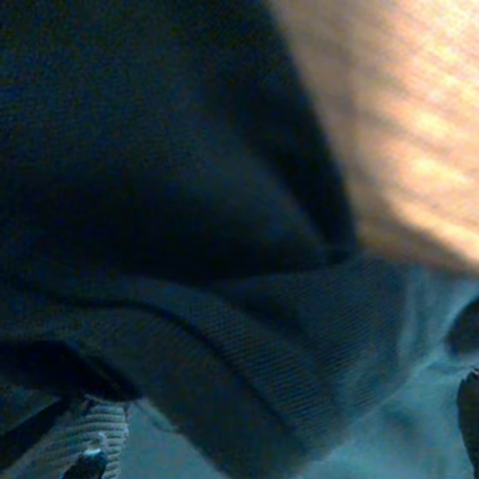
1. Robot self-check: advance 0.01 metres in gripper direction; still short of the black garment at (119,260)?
Yes
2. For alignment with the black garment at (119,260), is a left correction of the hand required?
Yes
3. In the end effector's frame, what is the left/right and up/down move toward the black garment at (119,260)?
0.041 metres left, 0.022 metres up
